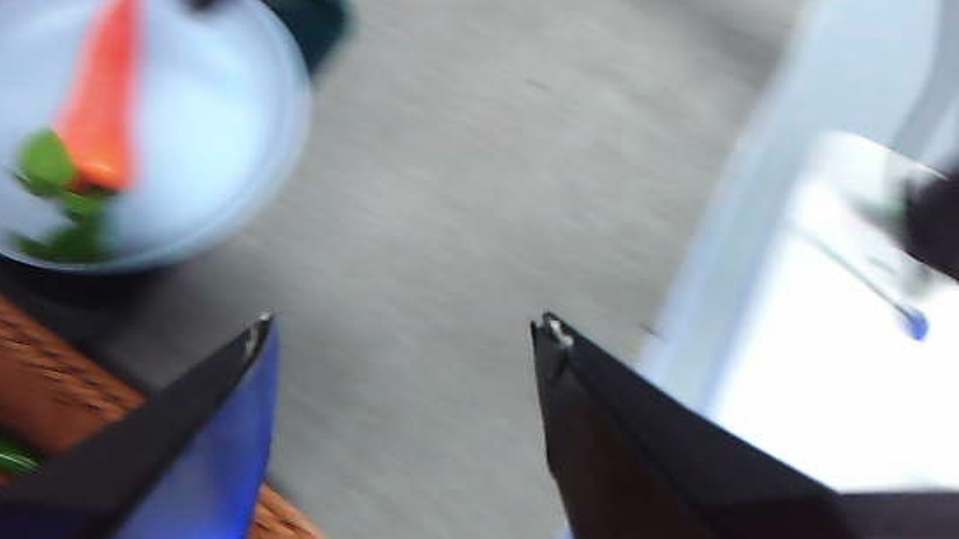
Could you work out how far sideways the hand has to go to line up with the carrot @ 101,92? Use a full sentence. The lateral offset of the carrot @ 101,92 from the gripper fingertips is 16.2 cm to the left.
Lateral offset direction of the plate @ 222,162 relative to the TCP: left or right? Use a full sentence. The plate @ 222,162 lies to the gripper's left.
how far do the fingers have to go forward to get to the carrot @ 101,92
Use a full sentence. Measured along the approach axis, the fingertips are short of the carrot @ 101,92 by 29.6 cm.
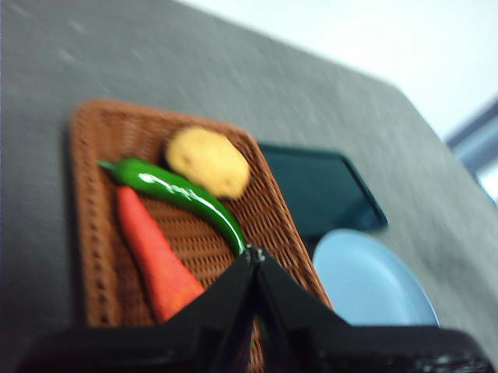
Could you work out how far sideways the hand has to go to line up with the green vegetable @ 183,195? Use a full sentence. The lateral offset of the green vegetable @ 183,195 from the gripper fingertips is 6.9 cm to the left.
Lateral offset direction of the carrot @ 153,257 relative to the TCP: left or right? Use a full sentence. The carrot @ 153,257 lies to the gripper's left.
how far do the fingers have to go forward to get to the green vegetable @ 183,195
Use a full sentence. Measured along the approach axis, the fingertips are short of the green vegetable @ 183,195 by 19.9 cm.
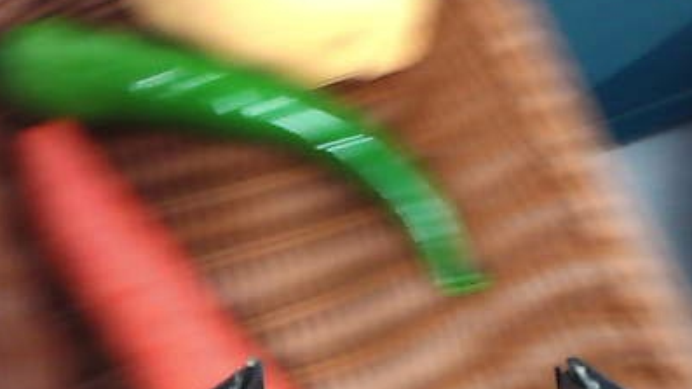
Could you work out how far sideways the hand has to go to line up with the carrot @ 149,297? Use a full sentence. The lateral offset of the carrot @ 149,297 from the gripper fingertips is 7.4 cm to the left.
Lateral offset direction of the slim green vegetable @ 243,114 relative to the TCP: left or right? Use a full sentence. The slim green vegetable @ 243,114 lies to the gripper's left.
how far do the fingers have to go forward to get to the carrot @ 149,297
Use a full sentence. Measured along the approach axis, the fingertips are short of the carrot @ 149,297 by 8.6 cm.
